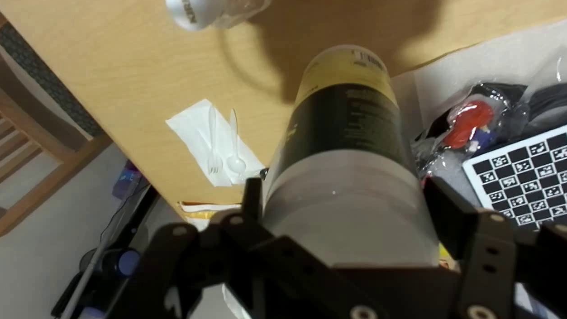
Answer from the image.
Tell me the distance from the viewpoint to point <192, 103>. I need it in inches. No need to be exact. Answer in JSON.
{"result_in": 21}
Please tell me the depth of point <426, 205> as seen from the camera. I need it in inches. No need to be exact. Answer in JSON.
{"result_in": 6}
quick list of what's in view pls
gripper, held container, fork, spoon, napkin, translucent container, marker board, plastic bags, table, chair
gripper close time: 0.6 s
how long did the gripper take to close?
The gripper took 0.6 s to close.
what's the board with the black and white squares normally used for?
It's normally used as a calibration target for cameras.
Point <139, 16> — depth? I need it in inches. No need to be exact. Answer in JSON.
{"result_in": 18}
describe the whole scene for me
A black gripper is holding a rounded container with a pale end, a dark label band and a yellowish far end over a light wooden table. A white plastic fork and spoon lie on a napkin, with a translucent container near the top edge. On the right are a black-and-white marker board and some clear plastic bags, and part of a wooden chair shows on the left.
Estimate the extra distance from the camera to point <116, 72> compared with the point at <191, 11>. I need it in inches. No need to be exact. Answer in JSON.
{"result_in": 13}
